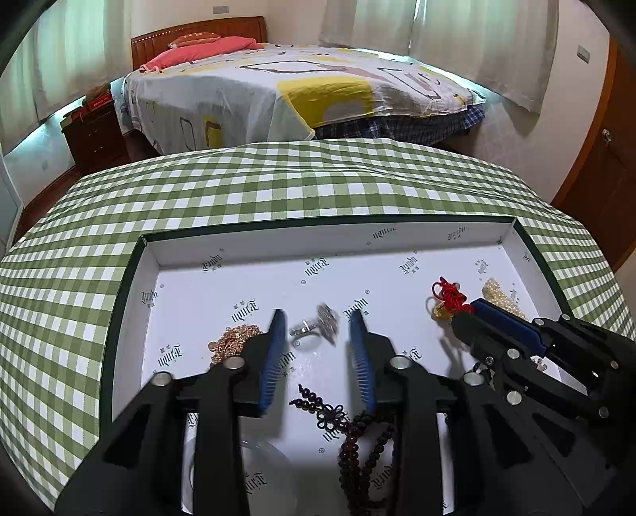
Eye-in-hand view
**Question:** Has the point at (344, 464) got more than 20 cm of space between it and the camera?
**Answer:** no

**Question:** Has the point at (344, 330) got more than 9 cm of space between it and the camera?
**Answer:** yes

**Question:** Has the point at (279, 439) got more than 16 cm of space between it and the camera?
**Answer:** no

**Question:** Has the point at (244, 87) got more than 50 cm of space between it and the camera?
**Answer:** no

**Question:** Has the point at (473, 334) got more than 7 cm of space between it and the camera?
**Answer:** yes

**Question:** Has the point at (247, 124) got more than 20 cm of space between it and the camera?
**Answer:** yes

